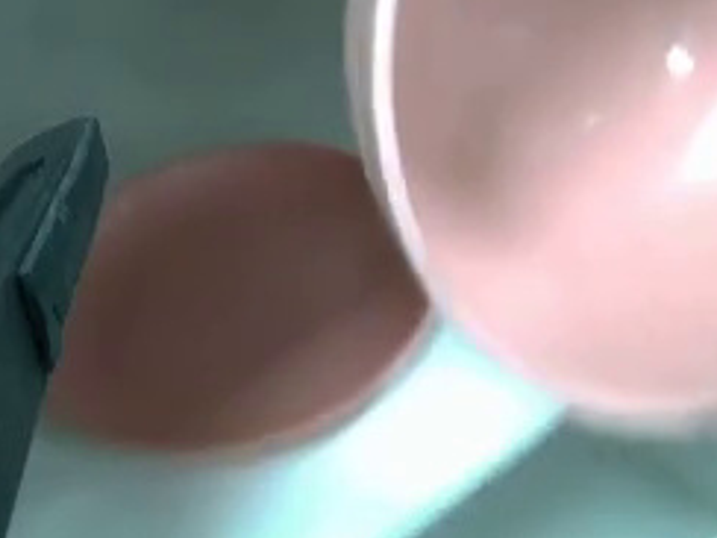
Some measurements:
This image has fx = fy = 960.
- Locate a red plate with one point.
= column 213, row 310
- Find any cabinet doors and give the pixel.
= Not in this picture
